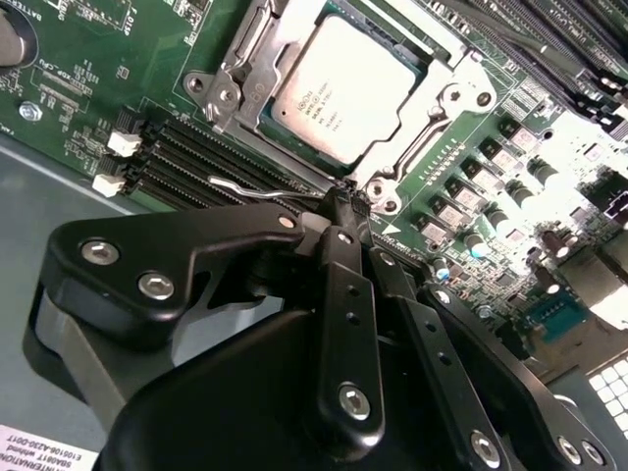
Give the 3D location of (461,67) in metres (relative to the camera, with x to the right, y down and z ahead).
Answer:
(0.053, -0.060, 0.138)

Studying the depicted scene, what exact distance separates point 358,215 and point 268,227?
52 millimetres

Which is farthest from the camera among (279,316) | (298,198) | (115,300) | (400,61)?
(298,198)

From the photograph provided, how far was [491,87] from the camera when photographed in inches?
5.58

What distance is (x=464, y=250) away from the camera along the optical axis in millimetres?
185

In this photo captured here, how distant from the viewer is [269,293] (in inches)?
4.33

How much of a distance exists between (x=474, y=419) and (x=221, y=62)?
136 mm

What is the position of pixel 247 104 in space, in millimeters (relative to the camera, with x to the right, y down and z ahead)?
(-24, -48, 143)

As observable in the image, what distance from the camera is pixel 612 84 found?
136mm

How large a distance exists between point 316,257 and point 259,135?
0.07m

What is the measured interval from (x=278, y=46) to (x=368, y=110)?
1.53 inches

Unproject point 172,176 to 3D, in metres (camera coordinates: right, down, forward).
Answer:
(-0.059, -0.024, 0.164)

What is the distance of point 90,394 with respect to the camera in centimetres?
6.7

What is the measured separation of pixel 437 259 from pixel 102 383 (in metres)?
0.16

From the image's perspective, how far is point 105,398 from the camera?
2.52 inches

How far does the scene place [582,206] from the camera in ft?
0.56

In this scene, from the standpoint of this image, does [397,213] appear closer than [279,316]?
No

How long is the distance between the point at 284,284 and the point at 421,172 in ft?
0.28

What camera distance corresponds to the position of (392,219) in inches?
6.95

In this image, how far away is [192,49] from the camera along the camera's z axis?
0.459ft

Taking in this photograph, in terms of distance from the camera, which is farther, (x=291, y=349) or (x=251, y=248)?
(x=251, y=248)

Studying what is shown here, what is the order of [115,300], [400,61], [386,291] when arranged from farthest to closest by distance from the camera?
[400,61] > [386,291] > [115,300]

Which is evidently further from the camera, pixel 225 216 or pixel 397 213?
pixel 397 213
